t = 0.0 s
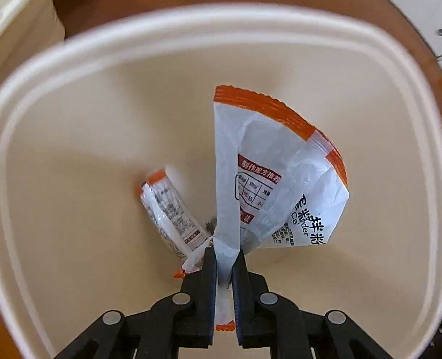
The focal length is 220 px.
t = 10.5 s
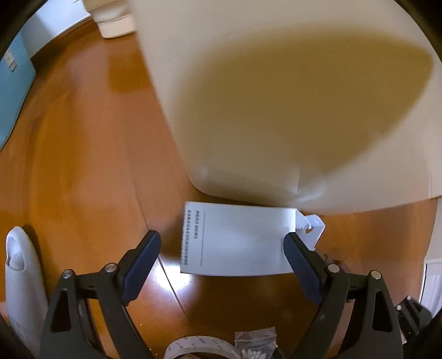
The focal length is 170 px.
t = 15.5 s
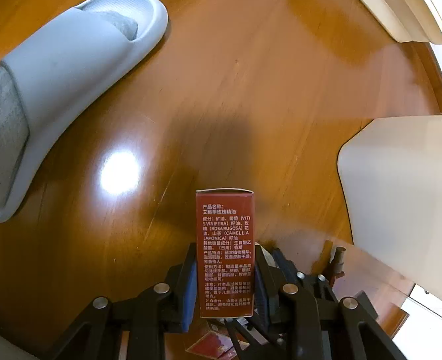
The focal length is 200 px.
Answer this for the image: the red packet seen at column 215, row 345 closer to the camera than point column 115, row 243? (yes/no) No.
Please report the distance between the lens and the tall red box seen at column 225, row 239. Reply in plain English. The camera sees the tall red box seen at column 225, row 239 at a depth of 9.6 centimeters.
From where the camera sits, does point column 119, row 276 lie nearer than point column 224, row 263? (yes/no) No.
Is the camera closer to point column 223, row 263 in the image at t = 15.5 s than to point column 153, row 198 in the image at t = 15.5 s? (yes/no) Yes.
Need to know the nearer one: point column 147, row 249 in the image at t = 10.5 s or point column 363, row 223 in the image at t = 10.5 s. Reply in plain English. Of point column 147, row 249 in the image at t = 10.5 s and point column 363, row 223 in the image at t = 10.5 s, the camera is closer to point column 147, row 249 in the image at t = 10.5 s.
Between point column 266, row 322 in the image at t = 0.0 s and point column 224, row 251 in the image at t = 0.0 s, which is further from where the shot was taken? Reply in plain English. Between point column 224, row 251 in the image at t = 0.0 s and point column 266, row 322 in the image at t = 0.0 s, the greater distance from the camera belongs to point column 224, row 251 in the image at t = 0.0 s.
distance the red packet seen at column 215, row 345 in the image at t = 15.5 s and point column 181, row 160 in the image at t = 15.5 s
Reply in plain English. distance from the red packet seen at column 215, row 345 in the image at t = 15.5 s to point column 181, row 160 in the image at t = 15.5 s is roughly 28.2 centimeters
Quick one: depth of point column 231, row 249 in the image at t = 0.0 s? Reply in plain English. Point column 231, row 249 in the image at t = 0.0 s appears at a camera distance of 10.0 centimeters.
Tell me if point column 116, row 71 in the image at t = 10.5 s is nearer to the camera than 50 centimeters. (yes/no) Yes.
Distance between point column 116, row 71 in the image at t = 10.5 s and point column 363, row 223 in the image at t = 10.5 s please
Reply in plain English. Between point column 116, row 71 in the image at t = 10.5 s and point column 363, row 223 in the image at t = 10.5 s, the distance is 50.4 centimeters.
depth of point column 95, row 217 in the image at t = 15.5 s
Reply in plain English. The picture puts point column 95, row 217 in the image at t = 15.5 s at a depth of 18.3 centimeters.
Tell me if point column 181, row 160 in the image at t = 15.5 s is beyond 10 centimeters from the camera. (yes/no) Yes.
